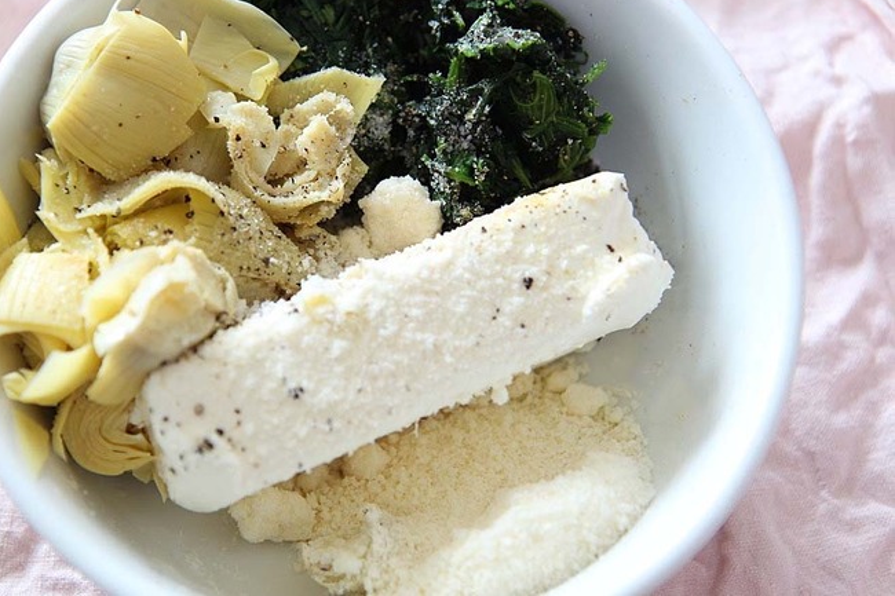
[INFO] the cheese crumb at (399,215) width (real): 0.016 meters
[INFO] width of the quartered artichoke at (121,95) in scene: 0.033 meters
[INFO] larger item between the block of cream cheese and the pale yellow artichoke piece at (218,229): the block of cream cheese
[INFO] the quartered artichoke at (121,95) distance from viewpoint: 0.343 meters
